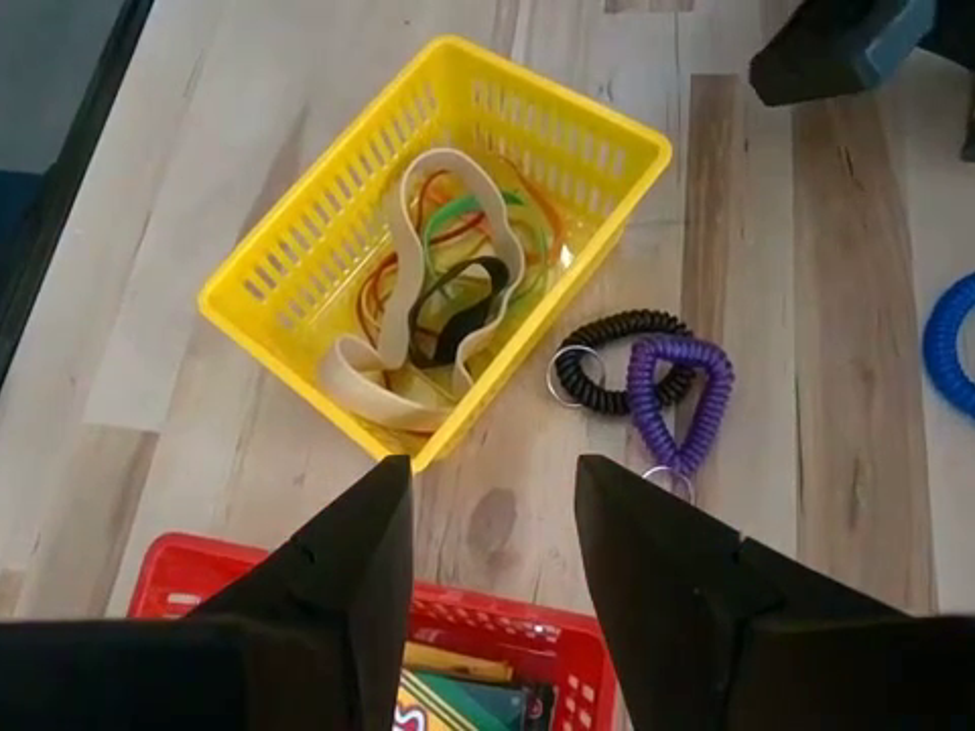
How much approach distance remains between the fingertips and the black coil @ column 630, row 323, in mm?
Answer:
It's 161 mm.
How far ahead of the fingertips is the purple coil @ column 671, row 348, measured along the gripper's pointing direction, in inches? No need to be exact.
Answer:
Approximately 5 in.
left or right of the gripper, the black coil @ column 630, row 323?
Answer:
The black coil @ column 630, row 323? right.
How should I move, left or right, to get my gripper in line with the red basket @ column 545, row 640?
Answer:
Right, I think.
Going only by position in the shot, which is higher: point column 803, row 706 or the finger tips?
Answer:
The finger tips are higher in the shot.
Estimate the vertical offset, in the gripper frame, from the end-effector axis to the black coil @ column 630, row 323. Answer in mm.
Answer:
For the arm to point straight at the black coil @ column 630, row 323, its up/down shift in the gripper frame is 22 mm down.
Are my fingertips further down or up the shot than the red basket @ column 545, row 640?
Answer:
In the shot, the fingertips appear further up.
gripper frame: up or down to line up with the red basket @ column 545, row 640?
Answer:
For pointing at the red basket @ column 545, row 640, the required vertical shift in the gripper frame is down.
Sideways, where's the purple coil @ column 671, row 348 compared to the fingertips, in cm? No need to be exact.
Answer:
8 cm right to line up with the purple coil @ column 671, row 348.
